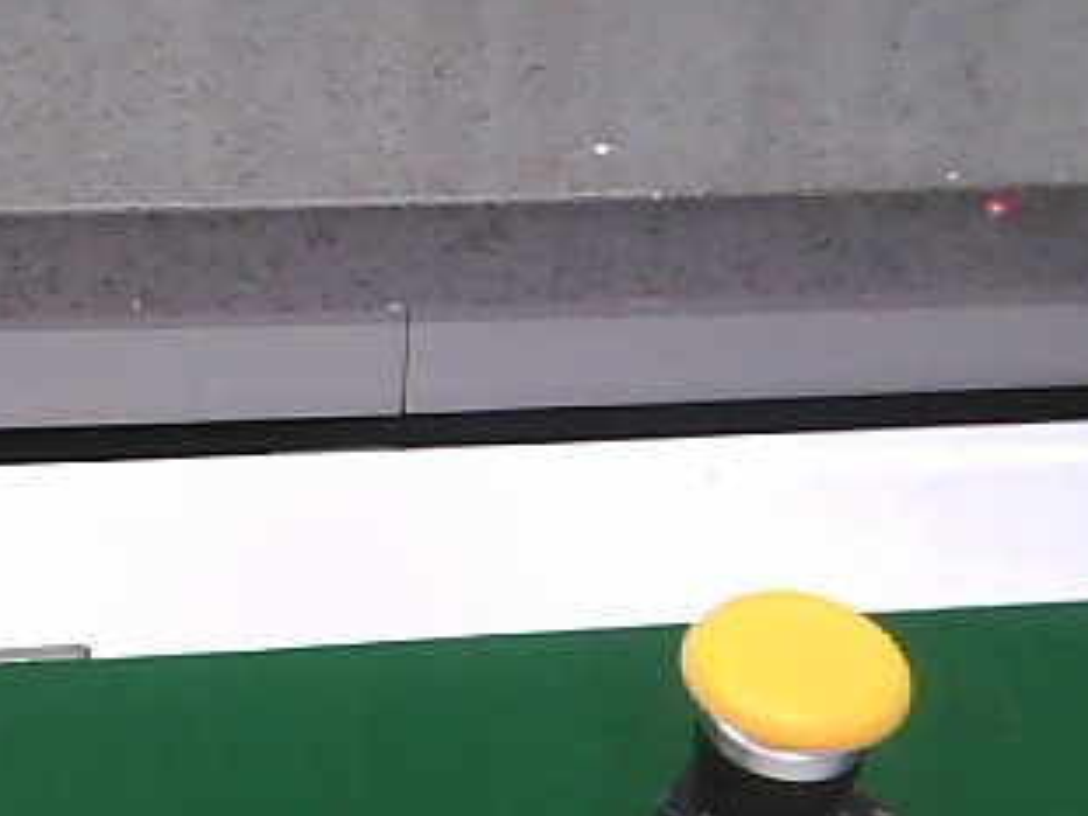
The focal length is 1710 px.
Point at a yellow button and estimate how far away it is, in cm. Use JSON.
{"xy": [788, 667], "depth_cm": 29.5}
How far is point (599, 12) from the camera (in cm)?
65.8
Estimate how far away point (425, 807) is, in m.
0.370
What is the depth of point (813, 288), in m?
0.561
